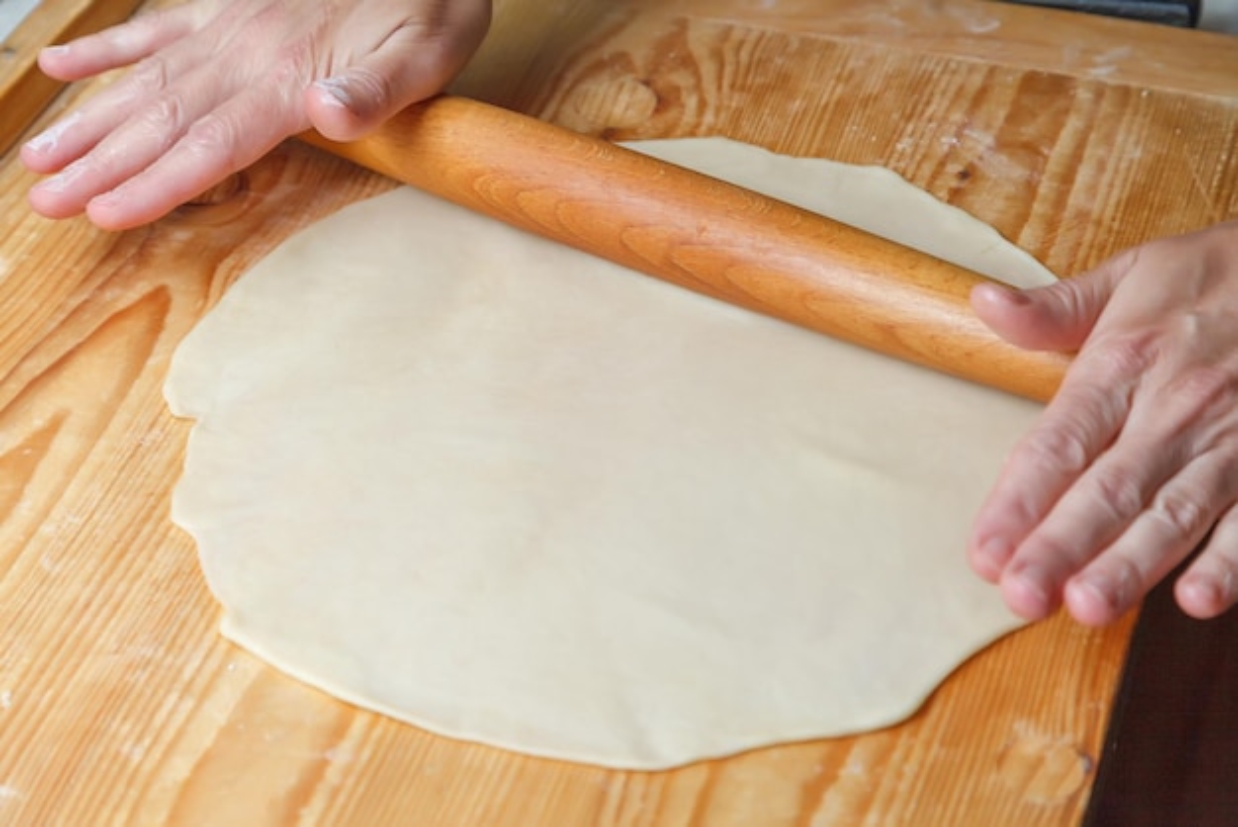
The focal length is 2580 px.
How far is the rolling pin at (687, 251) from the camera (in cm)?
89.5
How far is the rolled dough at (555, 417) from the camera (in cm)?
84.7
